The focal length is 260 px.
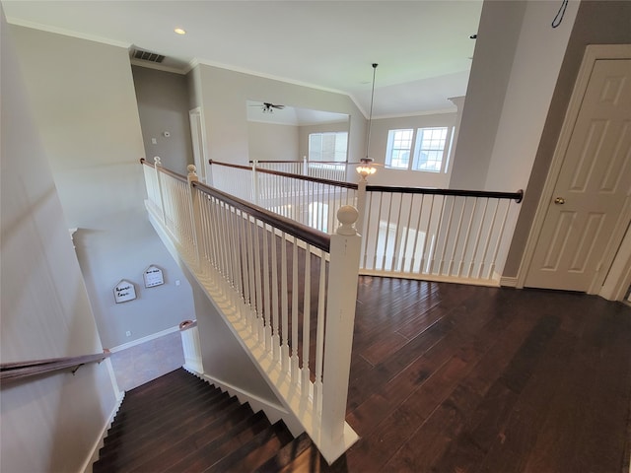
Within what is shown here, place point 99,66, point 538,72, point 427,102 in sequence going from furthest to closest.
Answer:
point 427,102 > point 99,66 > point 538,72

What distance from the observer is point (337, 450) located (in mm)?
1113

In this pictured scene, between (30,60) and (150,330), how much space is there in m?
5.23

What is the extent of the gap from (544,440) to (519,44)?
10.4ft

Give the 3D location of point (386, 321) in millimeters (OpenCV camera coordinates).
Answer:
(550, 656, 1963)

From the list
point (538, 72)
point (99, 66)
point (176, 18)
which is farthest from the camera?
point (99, 66)

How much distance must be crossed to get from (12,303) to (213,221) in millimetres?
1131

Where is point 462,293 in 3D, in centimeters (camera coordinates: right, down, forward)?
(138, 53, 238)

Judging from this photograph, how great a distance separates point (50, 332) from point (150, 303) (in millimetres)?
4683

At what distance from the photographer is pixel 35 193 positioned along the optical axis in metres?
1.77

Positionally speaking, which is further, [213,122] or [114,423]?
[213,122]

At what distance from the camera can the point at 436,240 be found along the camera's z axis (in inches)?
104

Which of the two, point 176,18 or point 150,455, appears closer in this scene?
point 150,455

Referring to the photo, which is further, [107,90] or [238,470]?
[107,90]

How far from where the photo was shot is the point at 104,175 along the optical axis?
4625mm

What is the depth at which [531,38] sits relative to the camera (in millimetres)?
2297

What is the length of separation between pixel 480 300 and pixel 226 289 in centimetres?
221

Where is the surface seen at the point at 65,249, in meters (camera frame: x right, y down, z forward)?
(-2.15, 0.11, 2.19)

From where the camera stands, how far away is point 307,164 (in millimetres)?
6355

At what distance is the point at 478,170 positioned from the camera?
112 inches

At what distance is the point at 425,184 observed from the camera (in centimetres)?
723

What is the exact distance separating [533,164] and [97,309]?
23.8 feet

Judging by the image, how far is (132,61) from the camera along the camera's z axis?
5.23 m
